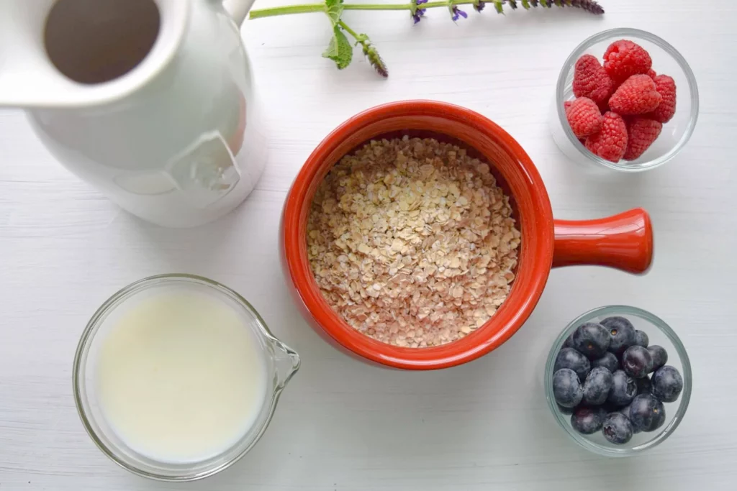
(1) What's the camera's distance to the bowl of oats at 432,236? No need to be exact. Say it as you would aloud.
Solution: forty-six centimetres
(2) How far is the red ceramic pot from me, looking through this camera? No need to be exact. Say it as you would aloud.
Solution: forty-five centimetres
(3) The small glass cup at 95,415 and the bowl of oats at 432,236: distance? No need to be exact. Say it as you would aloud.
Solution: nineteen centimetres
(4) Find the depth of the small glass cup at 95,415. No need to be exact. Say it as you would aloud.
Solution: forty-seven centimetres
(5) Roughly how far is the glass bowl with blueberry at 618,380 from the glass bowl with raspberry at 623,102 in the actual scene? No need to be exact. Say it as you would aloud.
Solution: fourteen centimetres
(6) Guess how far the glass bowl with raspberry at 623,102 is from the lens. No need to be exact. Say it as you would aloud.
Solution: forty-seven centimetres
